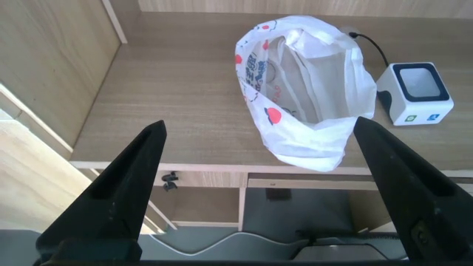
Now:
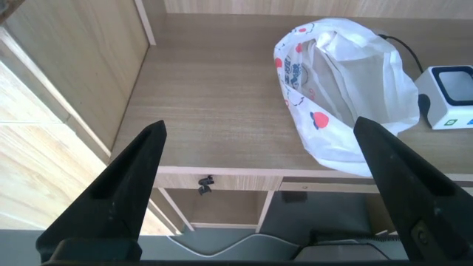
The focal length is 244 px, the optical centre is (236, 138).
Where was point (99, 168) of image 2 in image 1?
[62, 164]
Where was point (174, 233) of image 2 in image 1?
[155, 232]
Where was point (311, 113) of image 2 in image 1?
[265, 109]
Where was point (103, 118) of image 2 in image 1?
[63, 115]
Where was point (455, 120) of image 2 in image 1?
[415, 116]
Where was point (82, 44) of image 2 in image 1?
[35, 41]
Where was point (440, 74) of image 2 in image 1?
[401, 71]
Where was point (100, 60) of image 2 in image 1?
[59, 57]
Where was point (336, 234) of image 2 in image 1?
[319, 232]
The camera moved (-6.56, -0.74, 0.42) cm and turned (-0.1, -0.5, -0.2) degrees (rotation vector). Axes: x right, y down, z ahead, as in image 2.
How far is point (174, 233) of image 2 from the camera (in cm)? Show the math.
In image 1: (155, 232)
Lens distortion: small
With the camera's turn undone = (155, 232) rotated by (0.1, 0.5, 0.2) degrees = (157, 231)
Parallax in x = 157 − 174 = -17 px
Pixels from centre = 157 − 236 = -79 px
Depth = (focal length × move right − pixels from centre × move ahead) / parallax = (244 × (-6.56) − (-79) × 0.42) / (-17) = (-1600.64 − (-33.18)) / (-17) = -1567.46 / (-17) = 92.2 cm
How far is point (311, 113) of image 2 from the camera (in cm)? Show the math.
In image 1: (265, 109)
Lens distortion: small
With the camera's turn undone = (265, 109) rotated by (0.1, 0.5, 0.2) degrees = (267, 109)
Parallax in x = 267 − 311 = -44 px
Pixels from centre = 267 − 236 = 31 px
Depth = (focal length × move right − pixels from centre × move ahead) / parallax = (244 × (-6.56) − 31 × 0.42) / (-44) = (-1600.64 − 13.02) / (-44) = -1613.66 / (-44) = 36.7 cm
